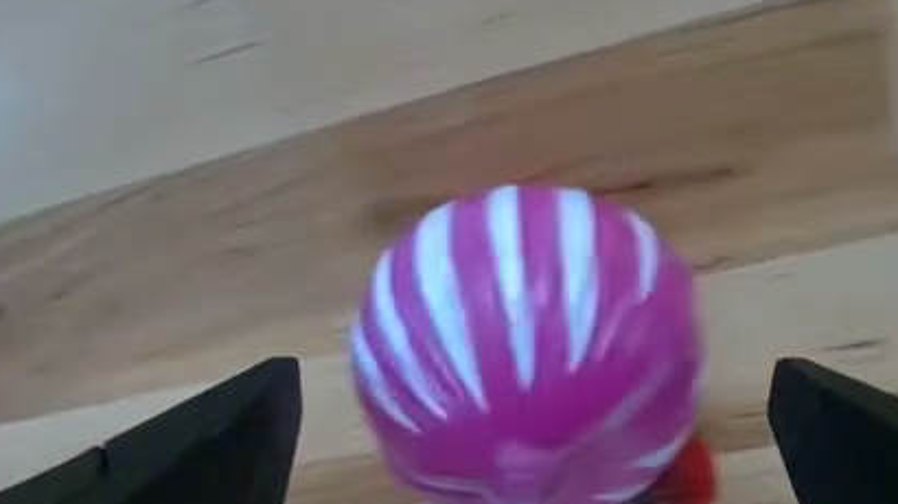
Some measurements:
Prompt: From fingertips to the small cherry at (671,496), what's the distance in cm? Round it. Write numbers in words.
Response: Four centimetres

